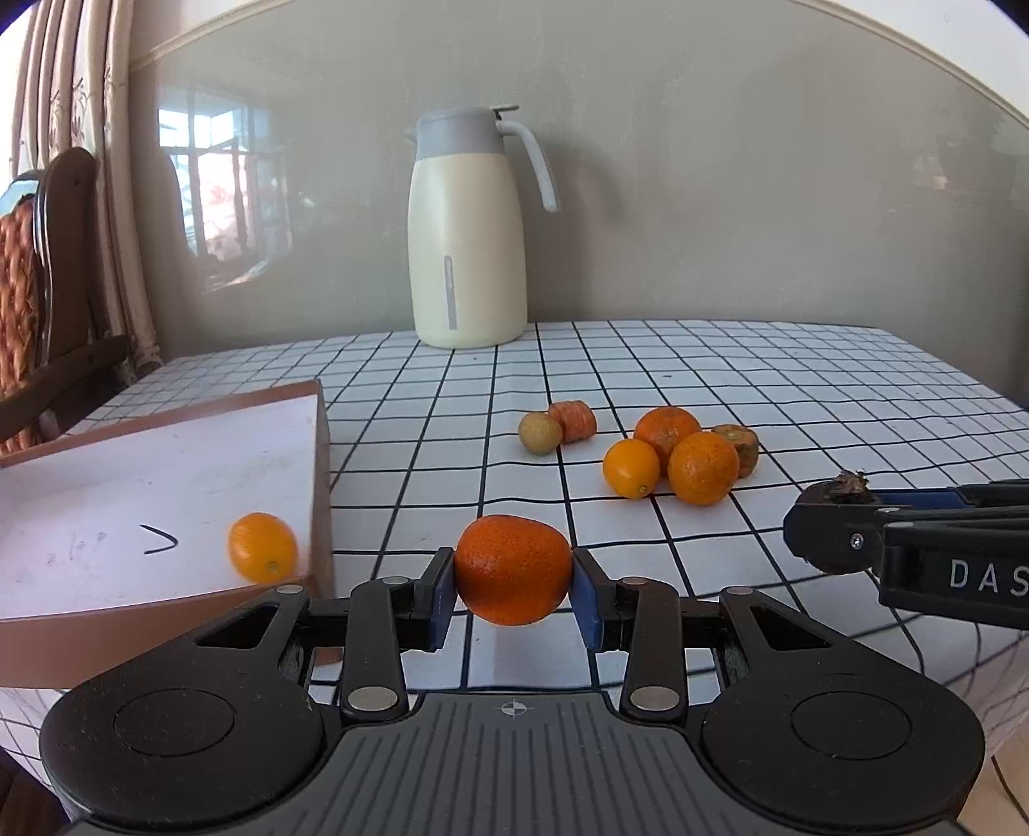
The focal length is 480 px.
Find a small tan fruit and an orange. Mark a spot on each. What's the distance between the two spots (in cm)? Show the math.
Small tan fruit: pixel (540, 433), depth: about 30.0 cm
Orange: pixel (512, 568), depth: about 13.2 cm
Offset across the image: about 4.5 cm
Depth offset = 30.0 - 13.2 = 16.8 cm
Straight-line distance = sqrt(offset across the image^2 + depth offset^2) = sqrt(4.5^2 + 16.8^2) = 17.4 cm
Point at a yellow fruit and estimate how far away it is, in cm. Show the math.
Location: (631, 467)
Edge pixels: (631, 438), (631, 499)
Size in the image = 499 - 438 = 61 px
Real size: about 3.3 cm
Distance = focal length * real size / size in the image = 480 * 3.3 / 61 = 26.0 cm
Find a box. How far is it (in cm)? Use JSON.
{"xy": [161, 488], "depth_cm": 27.7}
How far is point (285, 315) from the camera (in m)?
0.645
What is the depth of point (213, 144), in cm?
51.7
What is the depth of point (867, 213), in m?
0.553
